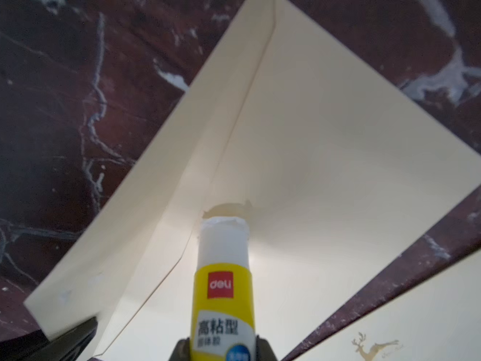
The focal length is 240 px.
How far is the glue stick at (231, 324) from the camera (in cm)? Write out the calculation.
Actual size ≈ 2.3 cm
Opposite edges: (191, 324), (254, 324)
Size in the image = 254 - 191 = 63 px
Depth = focal length × actual size / size in the image = 240 × 2.3 / 63 = 8.8 cm
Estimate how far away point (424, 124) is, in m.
0.095
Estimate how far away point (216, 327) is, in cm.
8.4
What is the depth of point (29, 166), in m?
0.114
